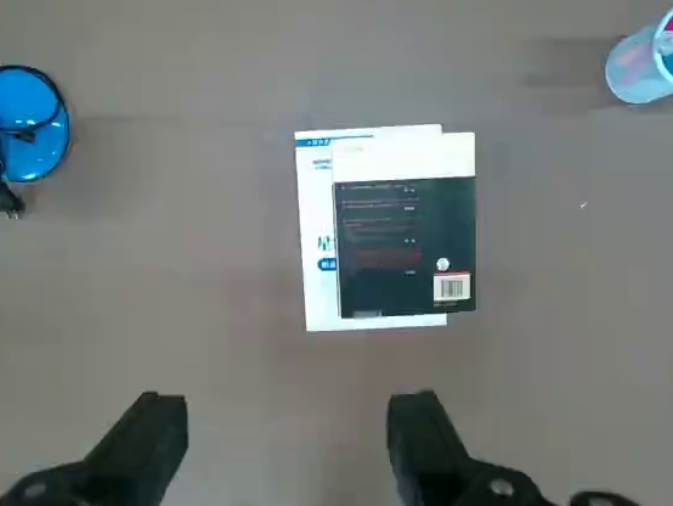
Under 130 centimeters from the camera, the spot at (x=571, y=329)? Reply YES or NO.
YES
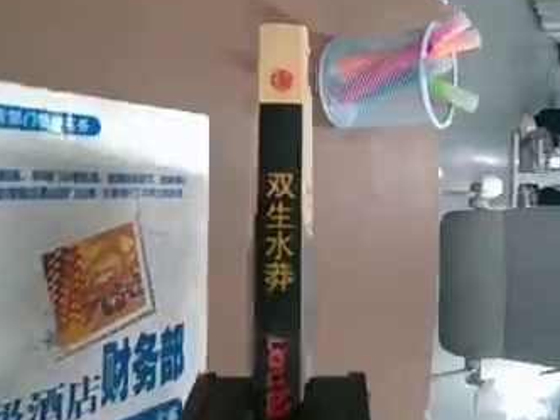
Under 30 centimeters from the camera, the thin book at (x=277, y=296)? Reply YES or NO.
YES
